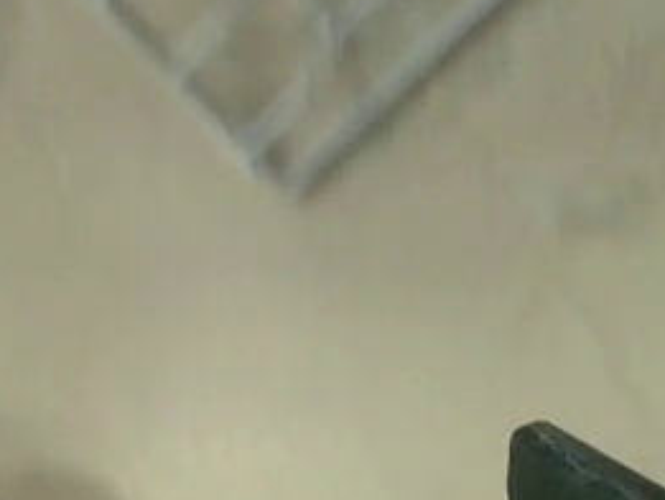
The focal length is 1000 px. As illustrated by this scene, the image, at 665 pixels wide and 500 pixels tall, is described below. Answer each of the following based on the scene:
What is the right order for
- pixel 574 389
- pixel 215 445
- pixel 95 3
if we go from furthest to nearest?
pixel 95 3 → pixel 215 445 → pixel 574 389

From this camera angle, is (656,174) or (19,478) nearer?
(656,174)

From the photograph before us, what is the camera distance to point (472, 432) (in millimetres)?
357

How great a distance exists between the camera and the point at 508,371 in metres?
0.358

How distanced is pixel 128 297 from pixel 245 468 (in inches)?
3.39

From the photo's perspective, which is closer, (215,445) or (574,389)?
(574,389)

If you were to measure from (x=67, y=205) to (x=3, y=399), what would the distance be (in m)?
0.087

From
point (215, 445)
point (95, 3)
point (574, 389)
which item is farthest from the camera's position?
point (95, 3)

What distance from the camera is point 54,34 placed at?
0.441 meters

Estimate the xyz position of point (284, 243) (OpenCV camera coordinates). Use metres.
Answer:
(-0.019, -0.002, 0.391)

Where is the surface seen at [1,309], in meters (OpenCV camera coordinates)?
(-0.143, 0.026, 0.421)

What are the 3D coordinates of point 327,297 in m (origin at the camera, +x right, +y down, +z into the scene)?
(-0.003, 0.018, 0.382)

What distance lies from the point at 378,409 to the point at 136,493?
10.4 centimetres

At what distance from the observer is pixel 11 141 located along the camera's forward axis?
0.436 metres

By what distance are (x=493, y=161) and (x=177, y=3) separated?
0.496 ft

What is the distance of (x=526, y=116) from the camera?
1.233 ft

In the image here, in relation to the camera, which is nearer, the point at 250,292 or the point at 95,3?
the point at 250,292

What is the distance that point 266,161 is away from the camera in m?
0.400

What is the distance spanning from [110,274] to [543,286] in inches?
6.79

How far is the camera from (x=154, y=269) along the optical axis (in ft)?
1.327

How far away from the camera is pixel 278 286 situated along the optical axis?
0.388m

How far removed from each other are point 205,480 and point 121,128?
0.497 ft

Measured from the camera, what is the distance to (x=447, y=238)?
37.4cm
